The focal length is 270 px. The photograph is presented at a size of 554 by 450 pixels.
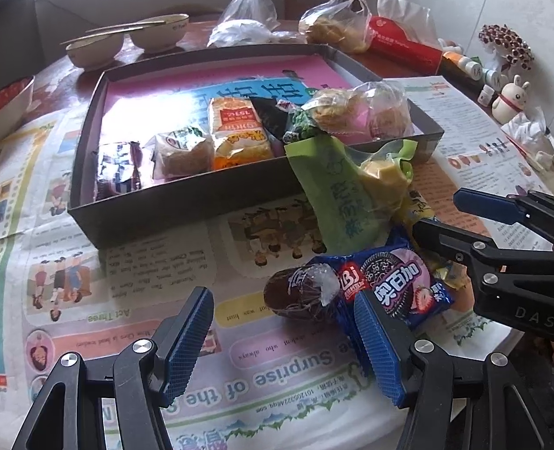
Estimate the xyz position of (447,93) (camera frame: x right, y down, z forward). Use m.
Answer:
(0.299, -0.232, 0.366)

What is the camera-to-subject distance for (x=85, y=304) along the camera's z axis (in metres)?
0.13

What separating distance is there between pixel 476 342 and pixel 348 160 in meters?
0.15

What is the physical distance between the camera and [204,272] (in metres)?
0.15

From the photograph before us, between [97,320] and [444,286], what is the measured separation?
0.20 meters

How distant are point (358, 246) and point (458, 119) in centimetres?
32.9

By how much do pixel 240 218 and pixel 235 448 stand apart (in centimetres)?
13.6

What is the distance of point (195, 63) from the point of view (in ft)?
0.92

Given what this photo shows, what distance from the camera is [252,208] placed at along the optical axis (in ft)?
0.59

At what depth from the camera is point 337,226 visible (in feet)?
0.55

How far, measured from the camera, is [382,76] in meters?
0.38

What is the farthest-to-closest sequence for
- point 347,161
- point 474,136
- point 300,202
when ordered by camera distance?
point 474,136
point 300,202
point 347,161

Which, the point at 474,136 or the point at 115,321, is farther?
the point at 474,136

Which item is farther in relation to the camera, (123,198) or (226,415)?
(123,198)

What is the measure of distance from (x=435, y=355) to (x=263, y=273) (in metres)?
0.11

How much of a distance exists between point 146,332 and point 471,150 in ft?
1.28

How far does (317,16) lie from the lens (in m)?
0.40

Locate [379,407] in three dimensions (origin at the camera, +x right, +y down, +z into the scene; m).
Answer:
(0.051, 0.094, 0.109)

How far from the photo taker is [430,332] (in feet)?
0.45

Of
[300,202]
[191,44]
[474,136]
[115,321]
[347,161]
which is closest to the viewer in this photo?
[115,321]

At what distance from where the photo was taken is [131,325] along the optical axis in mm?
125

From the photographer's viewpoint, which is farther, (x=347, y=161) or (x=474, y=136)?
(x=474, y=136)

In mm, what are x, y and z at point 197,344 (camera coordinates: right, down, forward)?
(-31, 46, 94)
